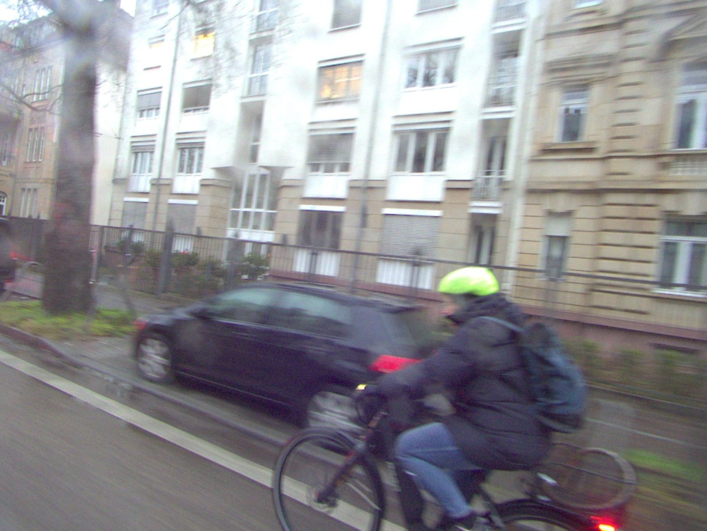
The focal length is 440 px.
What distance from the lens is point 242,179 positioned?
861 inches

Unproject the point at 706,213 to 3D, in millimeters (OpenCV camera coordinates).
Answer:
(8953, -1262, 11501)

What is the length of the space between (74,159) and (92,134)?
567mm

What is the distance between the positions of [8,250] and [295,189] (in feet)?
33.1

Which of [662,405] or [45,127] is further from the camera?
[45,127]

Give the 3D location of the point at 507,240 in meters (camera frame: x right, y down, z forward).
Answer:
(4.80, -0.73, 13.92)

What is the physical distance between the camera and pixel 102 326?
7.28m

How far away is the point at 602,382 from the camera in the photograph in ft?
28.5

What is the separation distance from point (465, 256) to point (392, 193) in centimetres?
354

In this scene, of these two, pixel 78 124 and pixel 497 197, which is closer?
pixel 78 124

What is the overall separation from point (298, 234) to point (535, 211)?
8.87 meters

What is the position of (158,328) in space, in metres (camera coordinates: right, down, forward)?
(-2.46, 0.77, 5.39)

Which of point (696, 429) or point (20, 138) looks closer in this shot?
point (696, 429)

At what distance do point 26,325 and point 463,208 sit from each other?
12.1 m

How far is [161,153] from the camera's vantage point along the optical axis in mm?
22238

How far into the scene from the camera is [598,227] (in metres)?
12.8

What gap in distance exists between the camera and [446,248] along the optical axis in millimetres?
14730

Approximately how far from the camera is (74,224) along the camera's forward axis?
24.5 ft

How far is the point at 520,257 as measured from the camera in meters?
13.6

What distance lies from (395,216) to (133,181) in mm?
15996

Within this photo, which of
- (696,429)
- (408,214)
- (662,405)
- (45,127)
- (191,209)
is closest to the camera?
(696,429)

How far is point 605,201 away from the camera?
12.6 meters

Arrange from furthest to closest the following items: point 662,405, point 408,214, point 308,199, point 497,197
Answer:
point 308,199 → point 408,214 → point 497,197 → point 662,405
